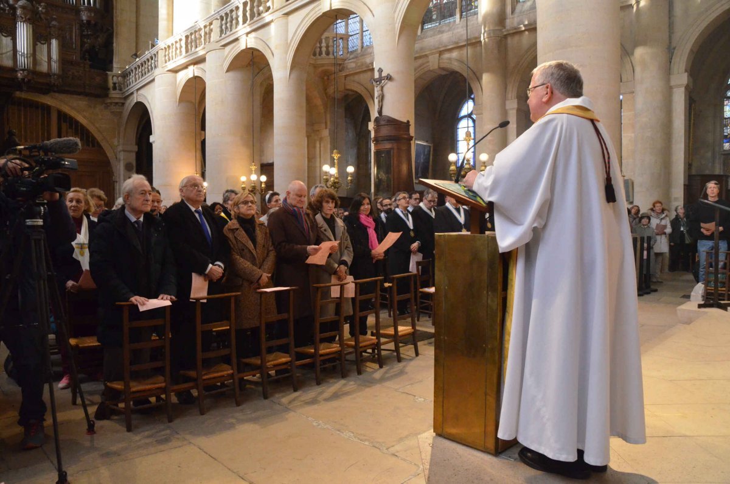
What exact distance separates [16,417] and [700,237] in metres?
7.85

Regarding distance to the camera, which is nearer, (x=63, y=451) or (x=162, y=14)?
(x=63, y=451)

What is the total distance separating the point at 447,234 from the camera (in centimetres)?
234

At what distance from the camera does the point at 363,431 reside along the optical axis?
321 centimetres

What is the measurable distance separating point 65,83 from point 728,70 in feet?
72.4

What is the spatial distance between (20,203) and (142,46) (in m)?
21.7

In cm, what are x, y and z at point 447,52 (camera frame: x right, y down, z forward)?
(253, -582, 1599)

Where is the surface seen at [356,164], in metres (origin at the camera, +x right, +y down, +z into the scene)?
(-0.33, -3.11, 20.98)

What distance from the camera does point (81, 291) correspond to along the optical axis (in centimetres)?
429

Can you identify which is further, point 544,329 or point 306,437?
point 306,437

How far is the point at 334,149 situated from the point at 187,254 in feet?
51.1

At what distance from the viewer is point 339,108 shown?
19453 millimetres

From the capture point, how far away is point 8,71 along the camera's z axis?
1711 centimetres

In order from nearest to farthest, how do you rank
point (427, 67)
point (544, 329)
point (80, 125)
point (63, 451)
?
1. point (544, 329)
2. point (63, 451)
3. point (427, 67)
4. point (80, 125)

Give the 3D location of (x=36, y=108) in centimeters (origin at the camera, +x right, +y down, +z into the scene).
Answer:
(-1236, -503, 1961)

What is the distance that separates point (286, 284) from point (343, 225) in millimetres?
858

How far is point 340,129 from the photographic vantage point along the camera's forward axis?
19.6 m

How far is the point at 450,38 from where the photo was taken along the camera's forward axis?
623 inches

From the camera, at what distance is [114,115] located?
70.0 ft

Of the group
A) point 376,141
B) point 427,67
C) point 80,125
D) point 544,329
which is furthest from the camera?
point 80,125

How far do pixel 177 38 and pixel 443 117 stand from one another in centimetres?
999

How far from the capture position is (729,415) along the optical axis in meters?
2.87

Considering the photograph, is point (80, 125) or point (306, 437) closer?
point (306, 437)
